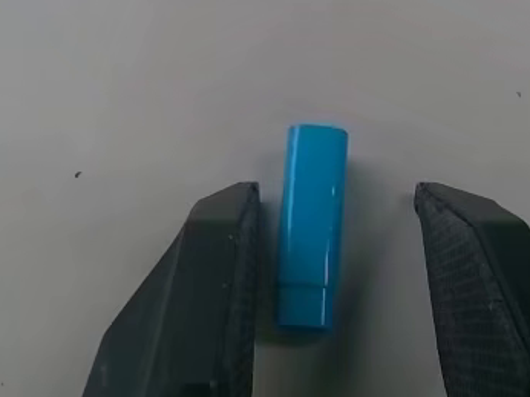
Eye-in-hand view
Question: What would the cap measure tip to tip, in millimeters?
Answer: 31

